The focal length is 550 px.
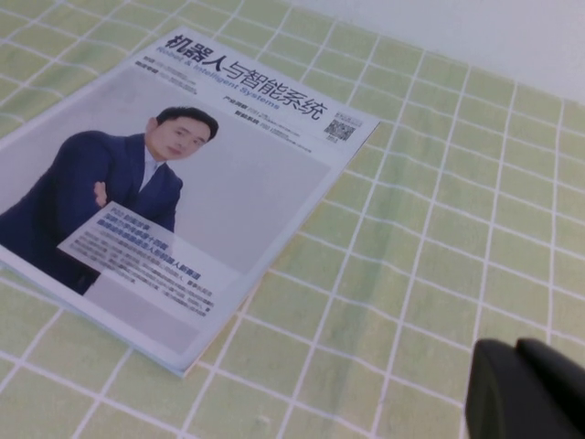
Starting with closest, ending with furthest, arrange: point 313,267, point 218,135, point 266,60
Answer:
point 313,267
point 218,135
point 266,60

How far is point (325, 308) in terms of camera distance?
353 millimetres

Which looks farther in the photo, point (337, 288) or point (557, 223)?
point (557, 223)

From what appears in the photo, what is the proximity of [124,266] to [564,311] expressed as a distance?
299 mm

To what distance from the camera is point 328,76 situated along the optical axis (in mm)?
516

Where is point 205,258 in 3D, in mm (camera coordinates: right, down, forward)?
(-52, 21, 361)

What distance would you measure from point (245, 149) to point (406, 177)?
13.2cm

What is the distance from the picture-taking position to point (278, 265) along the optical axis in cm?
36.8

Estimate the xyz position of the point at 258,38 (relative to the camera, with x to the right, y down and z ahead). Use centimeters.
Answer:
(-2.6, -18.2, 53.4)

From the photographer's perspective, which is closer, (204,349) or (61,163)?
(204,349)

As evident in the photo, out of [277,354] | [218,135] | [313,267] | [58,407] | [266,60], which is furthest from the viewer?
[266,60]

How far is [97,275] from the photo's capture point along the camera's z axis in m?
0.339

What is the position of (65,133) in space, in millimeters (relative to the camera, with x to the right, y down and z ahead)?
(-162, -69, 409)

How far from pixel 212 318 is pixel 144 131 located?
0.561ft

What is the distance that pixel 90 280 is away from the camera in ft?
1.103

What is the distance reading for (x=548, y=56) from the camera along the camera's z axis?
536mm

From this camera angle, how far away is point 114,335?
1.040ft

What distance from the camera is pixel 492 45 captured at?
1.799ft

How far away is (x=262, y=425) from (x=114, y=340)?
96 millimetres

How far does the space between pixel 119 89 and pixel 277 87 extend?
0.135m

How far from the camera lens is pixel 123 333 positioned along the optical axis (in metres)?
0.319

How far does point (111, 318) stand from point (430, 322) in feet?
0.654

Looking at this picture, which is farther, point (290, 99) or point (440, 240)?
point (290, 99)
